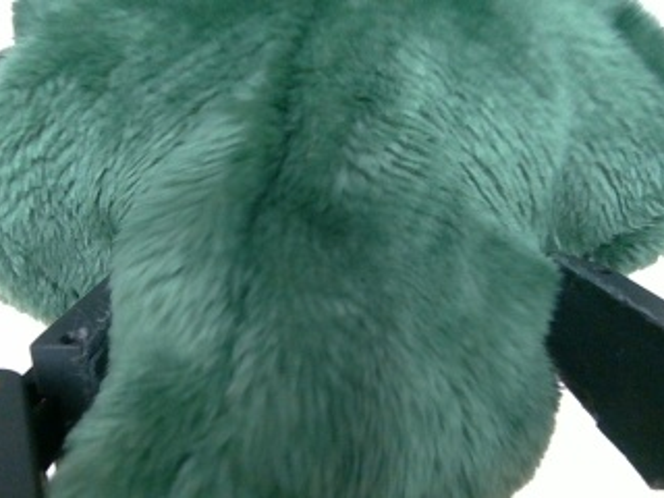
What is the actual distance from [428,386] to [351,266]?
2.1 cm

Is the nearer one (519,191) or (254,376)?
(254,376)

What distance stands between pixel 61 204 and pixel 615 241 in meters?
0.11

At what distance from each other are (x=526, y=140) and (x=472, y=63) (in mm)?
17

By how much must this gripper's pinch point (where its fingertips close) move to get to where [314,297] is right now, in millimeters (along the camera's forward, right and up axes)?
(-51, -9, 1)

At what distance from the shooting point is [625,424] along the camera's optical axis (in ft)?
0.25

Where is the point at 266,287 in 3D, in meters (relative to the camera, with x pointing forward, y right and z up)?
(0.063, -0.009, -0.005)

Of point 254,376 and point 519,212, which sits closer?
point 254,376

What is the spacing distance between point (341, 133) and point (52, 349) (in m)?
0.05

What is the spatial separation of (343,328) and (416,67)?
0.145 feet

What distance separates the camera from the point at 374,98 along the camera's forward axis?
0.234 feet

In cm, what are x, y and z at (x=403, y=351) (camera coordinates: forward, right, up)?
(6.5, 1.0, -1.5)

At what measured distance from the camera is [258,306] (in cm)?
6.2

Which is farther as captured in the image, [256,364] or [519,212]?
[519,212]

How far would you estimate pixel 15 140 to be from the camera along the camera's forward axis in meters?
0.08

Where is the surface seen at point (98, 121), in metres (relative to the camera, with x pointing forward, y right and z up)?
(0.077, -0.041, 0.022)

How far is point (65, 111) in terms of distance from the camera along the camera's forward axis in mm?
77

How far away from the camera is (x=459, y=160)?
2.95 inches

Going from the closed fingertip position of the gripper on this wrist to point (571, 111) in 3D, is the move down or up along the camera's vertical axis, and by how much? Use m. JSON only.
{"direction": "up", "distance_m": 0.034}

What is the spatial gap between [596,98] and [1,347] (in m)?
0.16

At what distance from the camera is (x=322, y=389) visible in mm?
61

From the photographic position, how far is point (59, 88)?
0.251ft

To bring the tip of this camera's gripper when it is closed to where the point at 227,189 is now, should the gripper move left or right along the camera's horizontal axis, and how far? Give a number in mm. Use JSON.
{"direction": "left", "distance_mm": 22}

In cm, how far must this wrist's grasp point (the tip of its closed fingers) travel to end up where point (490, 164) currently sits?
4.7

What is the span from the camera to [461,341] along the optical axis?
0.229 feet
